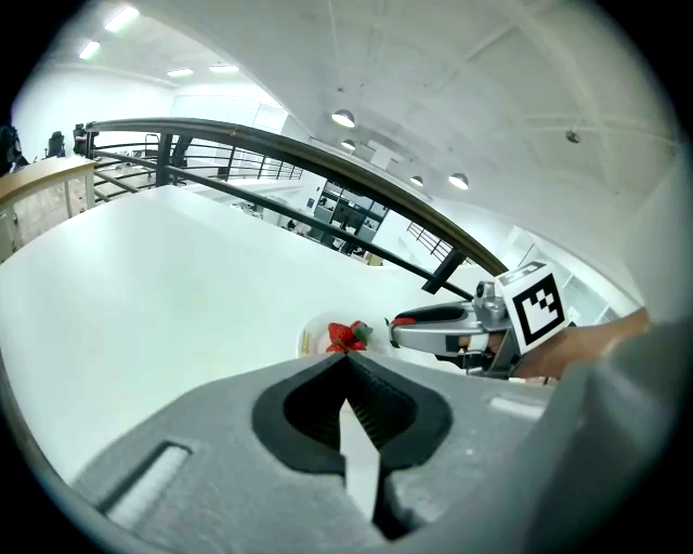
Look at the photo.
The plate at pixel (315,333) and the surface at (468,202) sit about 21.9 ft from each other.
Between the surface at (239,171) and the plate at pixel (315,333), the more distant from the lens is the surface at (239,171).
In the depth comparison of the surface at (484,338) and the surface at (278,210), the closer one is the surface at (484,338).
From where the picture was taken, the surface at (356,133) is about 15.8 ft away.
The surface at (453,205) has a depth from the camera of 17.2 ft.
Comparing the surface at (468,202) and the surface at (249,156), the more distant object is the surface at (468,202).
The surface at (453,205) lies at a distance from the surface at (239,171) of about 23.0 ft.
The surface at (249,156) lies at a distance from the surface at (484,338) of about 17.2 ft.
